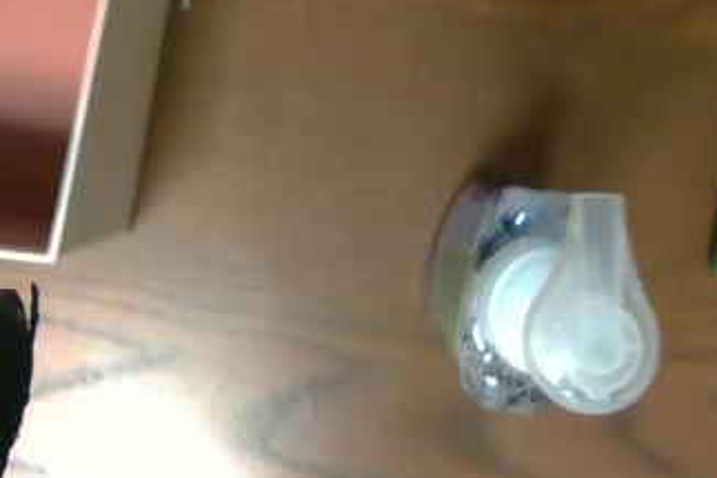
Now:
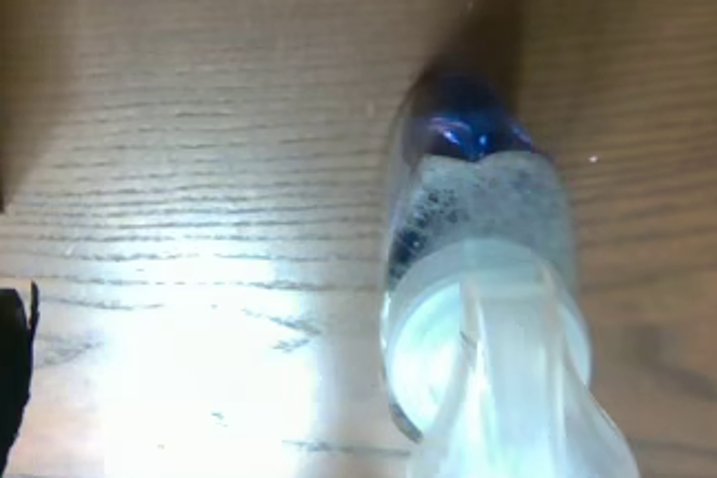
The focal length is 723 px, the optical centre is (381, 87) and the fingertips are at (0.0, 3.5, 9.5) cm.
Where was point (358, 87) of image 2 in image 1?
[424, 176]
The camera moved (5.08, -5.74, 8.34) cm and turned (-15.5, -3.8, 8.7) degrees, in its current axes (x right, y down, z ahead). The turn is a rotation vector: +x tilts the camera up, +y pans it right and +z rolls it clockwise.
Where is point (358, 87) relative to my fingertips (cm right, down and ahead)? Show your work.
Match in image 1: (424, 176)
Lens distortion: small
Corrected for the turn = (424, 176) rotated by (15.5, 3.8, -8.7) degrees = (471, -32)
Shift in y = -32 - 87 = -119 px
Pixels from centre = -32 - 87 = -119 px
Depth = (focal length * move down - pixels from centre * move ahead) / shift = (723 * (-5.74) - (-119) * 8.34) / (-119) = (-4150.02 - (-992.46)) / (-119) = -3157.56 / (-119) = 26.5 cm
Right of the camera = (x - centre x) * depth / focal length = (358 - 381) * 26.5 / 723 = -0.8 cm
Down from the camera = (y - centre y) * depth / focal length = (87 - 87) * 26.5 / 723 = 0.0 cm
Offset = (right, down, depth) - fingertips = (-0.8, 0.0, 26.5) - (0.0, 3.5, 9.5) = (-0.8, -3.5, 17.0) cm
Between the fingers? no
